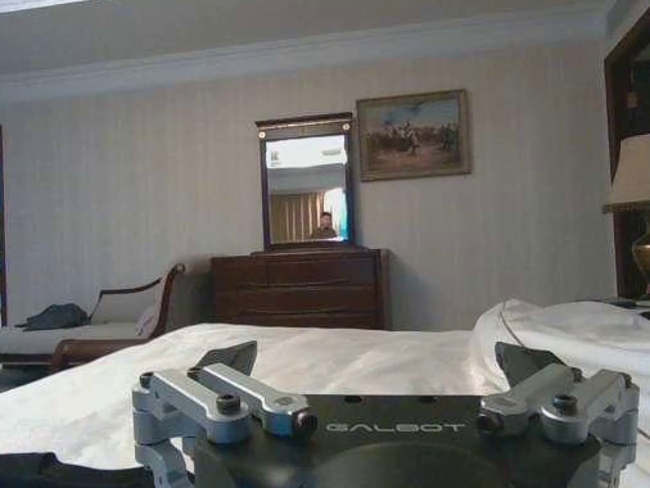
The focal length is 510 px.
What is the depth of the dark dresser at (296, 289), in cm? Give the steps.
Actual size: about 116.0 cm
Opposite edges: (213, 289), (388, 289)
Size in pixels = 388 - 213 = 175 px
Distance from the camera = focal length * actual size / size in pixels = 510 * 116.0 / 175 = 338.1 cm
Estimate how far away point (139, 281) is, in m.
3.99
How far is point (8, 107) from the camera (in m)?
4.24
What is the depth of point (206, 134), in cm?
391.8
